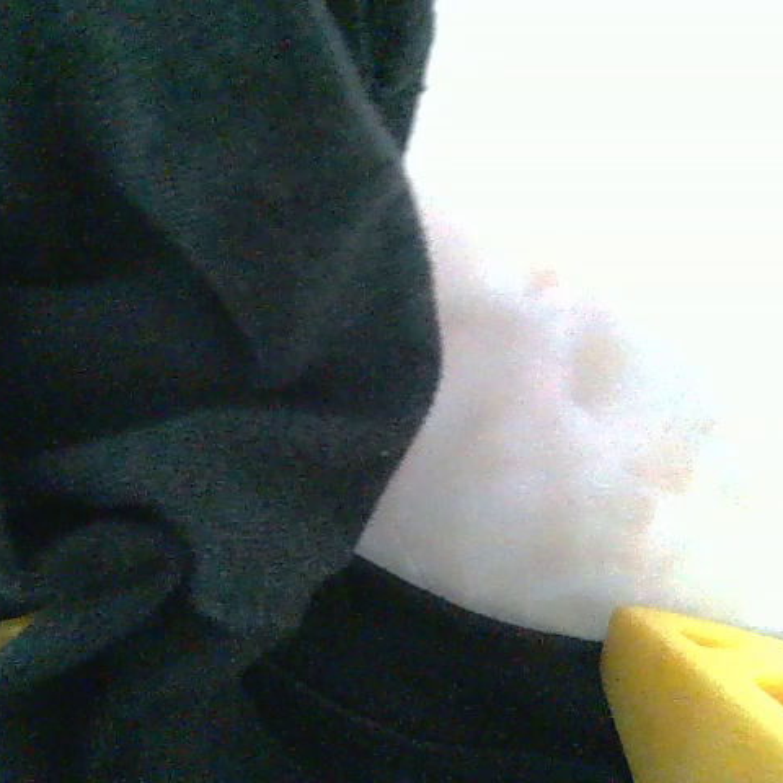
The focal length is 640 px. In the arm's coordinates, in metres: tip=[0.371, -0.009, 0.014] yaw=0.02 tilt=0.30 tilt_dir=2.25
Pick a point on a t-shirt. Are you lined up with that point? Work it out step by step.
T-shirt: pixel (136, 354)
Where the gripper would land: (360, 613)
Offset right in the image ≈ -0.027 m
Offset up in the image ≈ 0.043 m
Image right, in the arm's axes = (cos(yaw), sin(yaw)) = (cos(0.02), sin(0.02)) = (1.000, 0.020)
Image up, in the arm's axes = (-sin(yaw), cos(yaw)) = (-0.020, 1.000)
Move = offset right * image right + offset up * image up = -0.027 * (1.000, 0.020) + 0.043 * (-0.020, 1.000) = (-0.028, 0.042) m
Goal = tip + move = (0.371, -0.009) + (-0.028, 0.042) = (0.343, 0.033) m
Length of the move = sqrt((-0.028)^2 + 0.042^2) = 0.050 m
Lined up (within 0.02 m)? 0.050 >= 0.02, so no
